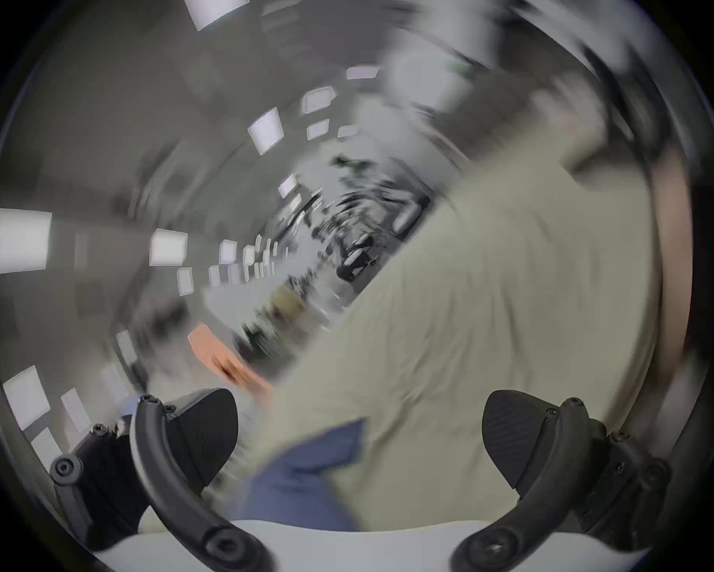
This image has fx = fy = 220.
The real-world distance between the spot at (419, 262) and the spot at (515, 219) is approximately 44.7 cm.
Of the pair the spot at (275, 449) and the spot at (396, 111), the one farther out is the spot at (396, 111).
The distance between the camera and the spot at (537, 218) comes out to 42.0 cm.
The depth of the spot at (515, 219) is 50.7 cm.
In the comparison between the spot at (419, 262) and the spot at (500, 287), the closer to the camera is the spot at (500, 287).
The actual distance between the spot at (537, 218) and the spot at (500, 287) is close to 23.8 cm.
The distance between the camera and the spot at (467, 218) comes out to 79.5 cm.
